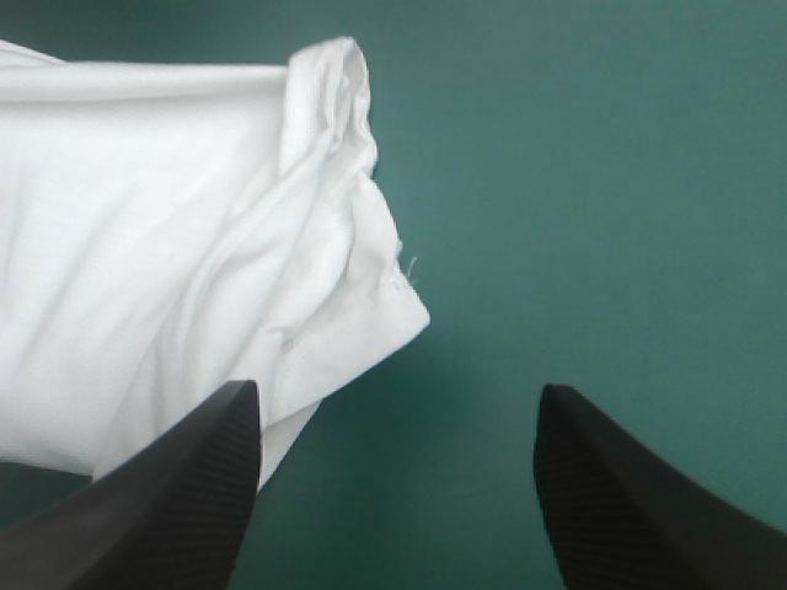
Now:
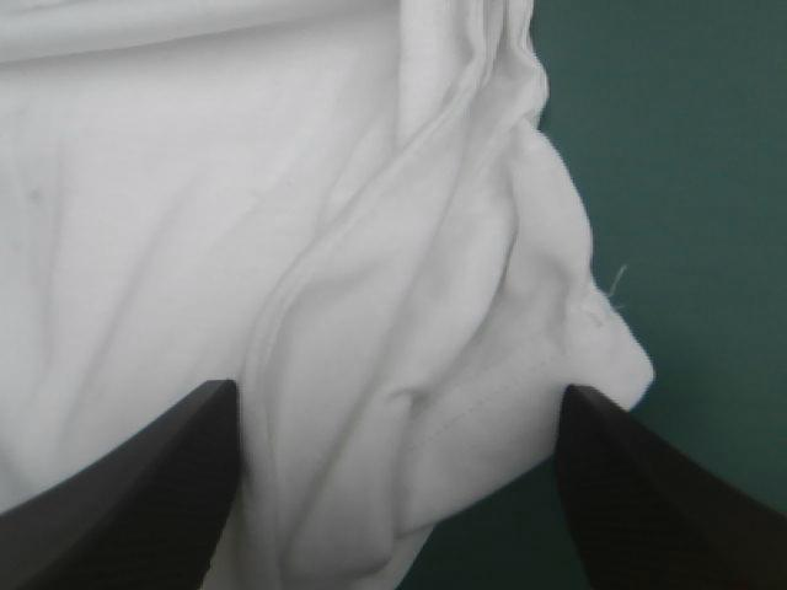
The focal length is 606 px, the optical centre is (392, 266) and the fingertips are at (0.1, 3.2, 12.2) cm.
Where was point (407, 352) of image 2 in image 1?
[281, 303]
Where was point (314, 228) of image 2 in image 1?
[218, 229]
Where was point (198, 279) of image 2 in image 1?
[126, 260]
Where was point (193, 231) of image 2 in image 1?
[123, 226]
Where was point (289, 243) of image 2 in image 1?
[198, 239]
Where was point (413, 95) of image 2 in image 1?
[289, 147]
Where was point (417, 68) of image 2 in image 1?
[292, 131]
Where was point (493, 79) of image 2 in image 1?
[343, 145]
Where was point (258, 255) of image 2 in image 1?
[174, 244]
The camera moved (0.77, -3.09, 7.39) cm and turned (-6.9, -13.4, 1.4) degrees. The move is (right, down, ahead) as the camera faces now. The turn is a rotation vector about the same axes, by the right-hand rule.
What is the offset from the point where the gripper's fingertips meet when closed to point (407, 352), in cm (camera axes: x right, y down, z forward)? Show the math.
In image 1: (281, 303)
Lens distortion: small
Without the rotation = (281, 303) rotated by (6.9, 13.4, -1.4) degrees = (424, 231)
Shift in y = 231 − 352 = -121 px
Pixels from centre = 231 − 266 = -35 px
Depth = (focal length × move down − pixels from centre × move ahead) ÷ shift = (606 × (-3.09) − (-35) × 7.39) ÷ (-121) = (-1872.54 − (-258.65)) ÷ (-121) = -1613.89 ÷ (-121) = 13.3 cm
Right of the camera = (x − centre x) × depth ÷ focal length = (407 − 392) × 13.3 ÷ 606 = 0.3 cm
Down from the camera = (y − centre y) × depth ÷ focal length = (352 − 266) × 13.3 ÷ 606 = 1.9 cm
From the fingertips = (right, down, depth) − fingertips = (0.3, 1.9, 13.3) − (0.1, 3.2, 12.2) = (0.2, -1.3, 1.1) cm
If I closed now, would that point be between the fingertips? maybe
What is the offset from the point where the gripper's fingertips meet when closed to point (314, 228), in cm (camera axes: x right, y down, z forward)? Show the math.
In image 1: (218, 229)
Lens distortion: small
Without the rotation = (218, 229) rotated by (6.9, 13.4, -1.4) degrees = (361, 160)
Shift in y = 160 − 228 = -68 px
Pixels from centre = 160 − 266 = -106 px
Depth = (focal length × move down − pixels from centre × move ahead) ÷ shift = (606 × (-3.09) − (-106) × 7.39) ÷ (-68) = (-1872.54 − (-783.34)) ÷ (-68) = -1089.2 ÷ (-68) = 16.0 cm
Right of the camera = (x − centre x) × depth ÷ focal length = (314 − 392) × 16.0 ÷ 606 = -2.1 cm
Down from the camera = (y − centre y) × depth ÷ focal length = (228 − 266) × 16.0 ÷ 606 = -1.0 cm
From the fingertips = (right, down, depth) − fingertips = (-2.1, -1.0, 16.0) − (0.1, 3.2, 12.2) = (-2.2, -4.2, 3.8) cm
If I closed now, would that point be between the fingertips? no
